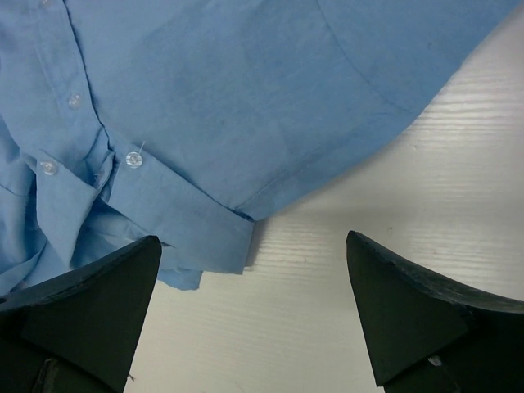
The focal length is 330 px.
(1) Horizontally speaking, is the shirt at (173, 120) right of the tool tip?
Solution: no
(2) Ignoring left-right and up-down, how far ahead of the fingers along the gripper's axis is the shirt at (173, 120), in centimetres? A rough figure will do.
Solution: 12
